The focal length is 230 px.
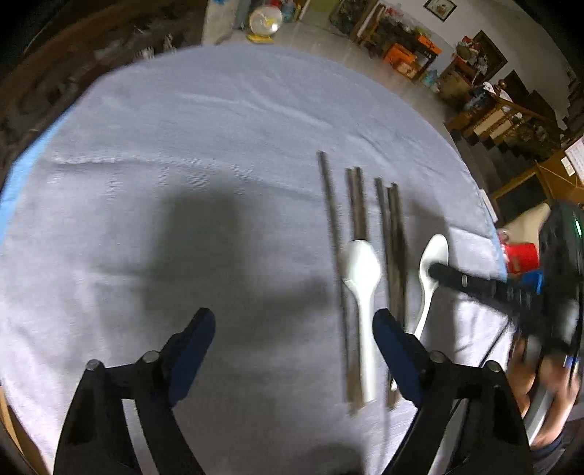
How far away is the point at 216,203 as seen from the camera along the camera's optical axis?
0.168 meters

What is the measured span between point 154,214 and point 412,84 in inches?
161.97

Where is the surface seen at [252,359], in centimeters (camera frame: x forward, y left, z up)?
(14.0, 2.6, -7.5)

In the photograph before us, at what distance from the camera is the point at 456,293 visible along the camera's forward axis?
0.747 ft

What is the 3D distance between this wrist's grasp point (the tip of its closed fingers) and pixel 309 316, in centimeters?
3.8

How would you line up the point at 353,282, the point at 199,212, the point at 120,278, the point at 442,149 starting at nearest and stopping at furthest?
the point at 120,278, the point at 199,212, the point at 353,282, the point at 442,149

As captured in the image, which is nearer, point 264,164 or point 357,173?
point 264,164

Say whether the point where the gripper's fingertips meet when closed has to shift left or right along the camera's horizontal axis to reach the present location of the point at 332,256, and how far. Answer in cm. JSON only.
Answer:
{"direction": "right", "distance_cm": 3.5}

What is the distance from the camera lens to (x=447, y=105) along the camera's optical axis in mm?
2818

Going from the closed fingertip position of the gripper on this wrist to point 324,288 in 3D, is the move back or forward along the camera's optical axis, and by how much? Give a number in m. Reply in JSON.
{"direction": "forward", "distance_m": 0.043}

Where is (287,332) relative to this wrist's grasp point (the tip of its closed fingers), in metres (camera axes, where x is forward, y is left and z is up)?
(0.023, 0.002, -0.024)

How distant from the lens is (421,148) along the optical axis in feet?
1.034

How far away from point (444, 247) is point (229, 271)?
20.9 centimetres

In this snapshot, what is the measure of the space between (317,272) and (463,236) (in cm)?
27.2

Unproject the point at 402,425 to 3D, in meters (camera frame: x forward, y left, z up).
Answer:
(0.151, -0.112, -0.175)

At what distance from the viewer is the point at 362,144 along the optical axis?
254 millimetres

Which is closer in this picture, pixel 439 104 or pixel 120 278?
pixel 120 278

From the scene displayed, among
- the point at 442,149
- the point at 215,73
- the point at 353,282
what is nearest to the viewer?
the point at 353,282

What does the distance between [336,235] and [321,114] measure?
0.567 feet

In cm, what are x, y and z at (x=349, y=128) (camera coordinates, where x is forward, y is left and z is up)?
(25.9, -7.9, 16.2)

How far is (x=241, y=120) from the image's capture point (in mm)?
206

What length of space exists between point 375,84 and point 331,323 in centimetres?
49.3

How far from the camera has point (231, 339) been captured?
0.140 m

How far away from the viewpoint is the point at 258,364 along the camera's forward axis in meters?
0.140

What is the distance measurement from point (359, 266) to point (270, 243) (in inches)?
3.19

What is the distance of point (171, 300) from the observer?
0.442ft

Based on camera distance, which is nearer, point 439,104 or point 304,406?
point 304,406
